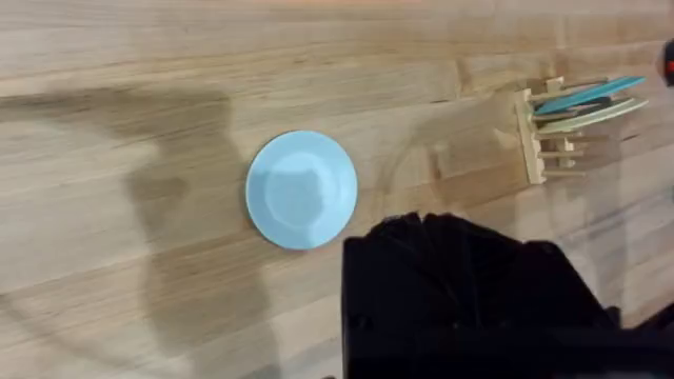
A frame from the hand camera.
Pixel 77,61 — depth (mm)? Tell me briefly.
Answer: The depth of pixel 77,61 is 289 millimeters.
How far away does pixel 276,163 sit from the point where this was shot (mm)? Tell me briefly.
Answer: The range from the camera to pixel 276,163 is 359 millimeters.
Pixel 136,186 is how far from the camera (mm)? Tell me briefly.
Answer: From the lens, pixel 136,186 is about 313 millimeters away.
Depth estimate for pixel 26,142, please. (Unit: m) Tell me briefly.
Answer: Pixel 26,142 lies at roughly 0.279 meters from the camera.
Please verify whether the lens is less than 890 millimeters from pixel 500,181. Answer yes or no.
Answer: yes
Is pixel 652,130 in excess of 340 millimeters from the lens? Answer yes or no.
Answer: yes
